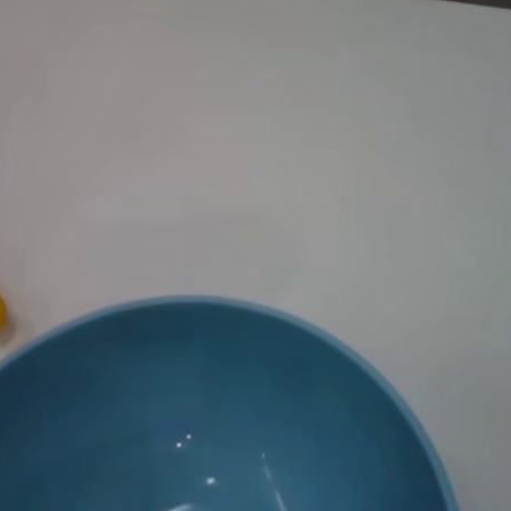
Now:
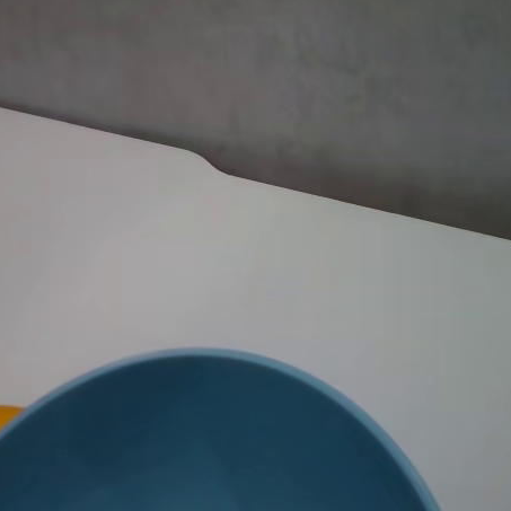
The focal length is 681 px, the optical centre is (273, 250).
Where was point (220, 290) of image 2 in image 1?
[124, 87]
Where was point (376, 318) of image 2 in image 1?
[301, 101]
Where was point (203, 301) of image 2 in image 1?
[105, 101]
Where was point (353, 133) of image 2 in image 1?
out of view
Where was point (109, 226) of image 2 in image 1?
out of view
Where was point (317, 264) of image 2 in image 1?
[234, 49]
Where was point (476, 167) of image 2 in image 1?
out of view
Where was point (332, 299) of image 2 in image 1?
[251, 85]
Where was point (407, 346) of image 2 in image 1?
[335, 127]
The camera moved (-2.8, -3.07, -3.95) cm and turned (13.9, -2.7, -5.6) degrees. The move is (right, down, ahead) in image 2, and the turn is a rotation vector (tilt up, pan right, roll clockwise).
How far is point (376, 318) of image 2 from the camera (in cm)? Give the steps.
In image 1: (301, 101)
Lens distortion: small
Without the rotation = (301, 101) rotated by (-13.9, 2.7, 5.6) degrees = (339, 273)
Shift in y = 273 − 318 = -45 px
Pixels from centre = 273 − 250 = 23 px
Depth = (focal length × move down − pixels from centre × move ahead) ÷ shift = (681 × (-3.07) − 23 × (-3.95)) ÷ (-45) = (-2090.67 − (-90.85)) ÷ (-45) = -1999.82 ÷ (-45) = 44.4 cm
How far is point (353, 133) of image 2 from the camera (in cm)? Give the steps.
In image 1: out of view, so can't triangulate
Depth ≈ 55.8 cm
